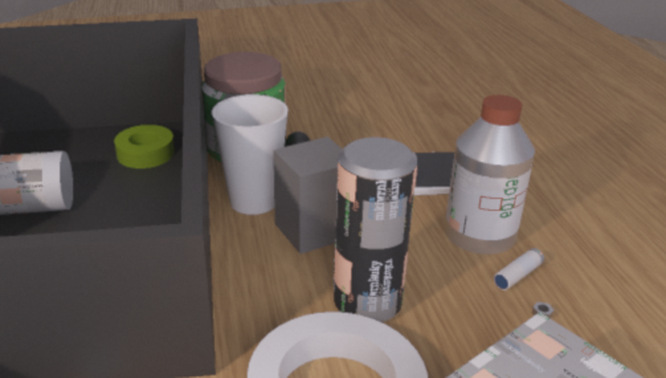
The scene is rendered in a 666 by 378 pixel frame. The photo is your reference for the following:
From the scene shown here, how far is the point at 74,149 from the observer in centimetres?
72.3

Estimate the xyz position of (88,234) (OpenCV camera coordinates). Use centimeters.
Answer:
(-14.7, 2.7, 40.2)

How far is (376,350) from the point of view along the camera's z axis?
0.47m

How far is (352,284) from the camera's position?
497mm

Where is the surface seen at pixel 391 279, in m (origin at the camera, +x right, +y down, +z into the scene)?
(0.041, 0.064, 0.494)

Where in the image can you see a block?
(306, 192)

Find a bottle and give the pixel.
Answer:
[489,179]

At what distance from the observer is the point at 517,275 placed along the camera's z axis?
55.5 centimetres

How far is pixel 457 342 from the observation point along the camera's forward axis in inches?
19.89

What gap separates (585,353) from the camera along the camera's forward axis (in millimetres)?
416

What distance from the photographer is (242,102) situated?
0.63 metres

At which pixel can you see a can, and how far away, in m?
(372, 227), 0.466 m

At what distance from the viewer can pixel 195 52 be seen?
652mm

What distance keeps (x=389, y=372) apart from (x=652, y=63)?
27.78 inches
